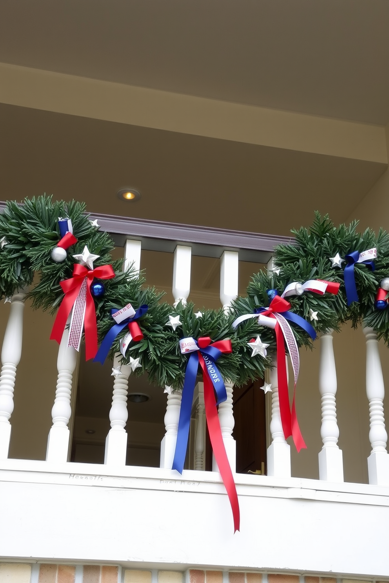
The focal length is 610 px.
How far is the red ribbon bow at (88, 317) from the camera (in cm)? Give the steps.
Edge pixels: (108, 265), (86, 360)
True size ≈ 25.0 cm
Size in pixels = √((108 − 86)² + (360 − 265)²) = 98 px
Distance from the camera = focal length × true size / size in pixels = 610 × 25.0 / 98 = 155.6 cm
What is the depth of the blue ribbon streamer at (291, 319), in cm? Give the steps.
Edge pixels: (259, 308), (316, 336)
True size ≈ 17.5 cm
Size in pixels = √((316 − 259)² + (336 − 308)²) = 64 px
Distance from the camera = focal length × true size / size in pixels = 610 × 17.5 / 64 = 166.8 cm
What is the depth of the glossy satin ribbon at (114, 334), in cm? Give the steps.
Edge pixels: (147, 305), (93, 361)
True size ≈ 19.5 cm
Size in pixels = √((147 − 93)² + (361 − 305)²) = 78 px
Distance from the camera = focal length × true size / size in pixels = 610 × 19.5 / 78 = 152.5 cm
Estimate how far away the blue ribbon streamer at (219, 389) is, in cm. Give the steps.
Edge pixels: (189, 337), (181, 473)
True size ≈ 34.2 cm
Size in pixels = √((189 − 181)² + (473 − 337)²) = 136 px
Distance from the camera = focal length × true size / size in pixels = 610 × 34.2 / 136 = 153.4 cm
